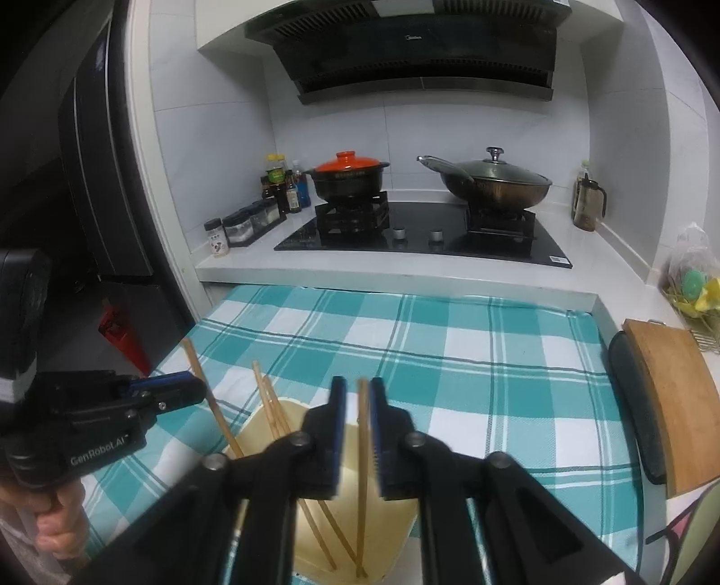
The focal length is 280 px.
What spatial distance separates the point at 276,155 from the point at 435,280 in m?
0.836

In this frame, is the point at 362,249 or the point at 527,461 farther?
the point at 362,249

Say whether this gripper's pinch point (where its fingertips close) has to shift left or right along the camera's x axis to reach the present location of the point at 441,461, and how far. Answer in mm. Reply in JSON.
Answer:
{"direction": "right", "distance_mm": 23}

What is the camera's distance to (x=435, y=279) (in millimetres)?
514

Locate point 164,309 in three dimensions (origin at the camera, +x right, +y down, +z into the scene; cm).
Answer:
(-68.9, -0.6, 82.8)

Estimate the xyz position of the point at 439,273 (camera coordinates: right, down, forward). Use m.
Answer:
(0.163, -0.073, 0.517)

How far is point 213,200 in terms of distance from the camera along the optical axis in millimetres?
747

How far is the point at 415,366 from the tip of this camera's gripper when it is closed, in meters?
0.298

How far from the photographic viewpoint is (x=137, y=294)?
2.854 feet

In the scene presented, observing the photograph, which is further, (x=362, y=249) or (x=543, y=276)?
(x=362, y=249)

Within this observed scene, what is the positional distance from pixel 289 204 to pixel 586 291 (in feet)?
3.307

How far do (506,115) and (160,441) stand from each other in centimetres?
125.7

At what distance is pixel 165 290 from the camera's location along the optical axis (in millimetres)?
744

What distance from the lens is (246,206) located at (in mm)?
850

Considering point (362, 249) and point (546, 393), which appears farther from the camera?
point (362, 249)

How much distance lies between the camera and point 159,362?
48.51 inches

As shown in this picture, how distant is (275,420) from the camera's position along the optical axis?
0.225 meters

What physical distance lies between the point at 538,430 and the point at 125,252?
4.087 feet

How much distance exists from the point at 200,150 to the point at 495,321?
2.998ft

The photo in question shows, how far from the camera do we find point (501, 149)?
56.2 centimetres

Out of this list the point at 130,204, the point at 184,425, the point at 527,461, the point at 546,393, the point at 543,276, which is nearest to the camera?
the point at 527,461

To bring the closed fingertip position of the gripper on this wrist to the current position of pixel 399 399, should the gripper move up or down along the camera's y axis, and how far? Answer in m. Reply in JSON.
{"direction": "down", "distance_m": 0.084}

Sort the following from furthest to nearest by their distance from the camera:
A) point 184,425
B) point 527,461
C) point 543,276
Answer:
point 543,276
point 184,425
point 527,461

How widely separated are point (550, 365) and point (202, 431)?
21.79 inches

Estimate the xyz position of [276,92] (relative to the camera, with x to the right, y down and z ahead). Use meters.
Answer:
(-0.325, -0.902, 0.837)

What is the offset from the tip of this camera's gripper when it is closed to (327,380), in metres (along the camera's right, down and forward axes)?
(-0.042, 0.068, 0.278)

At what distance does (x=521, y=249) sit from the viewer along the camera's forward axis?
558 mm
